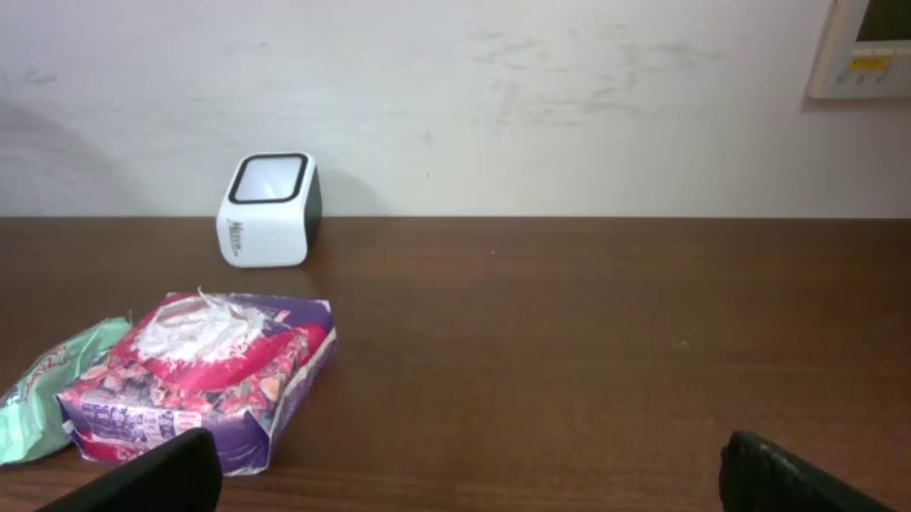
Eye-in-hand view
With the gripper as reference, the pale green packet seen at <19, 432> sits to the left.
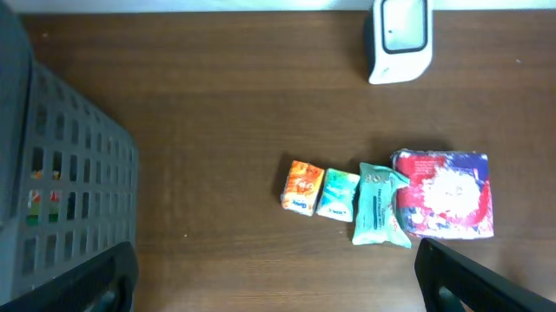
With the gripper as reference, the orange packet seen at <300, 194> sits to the right.
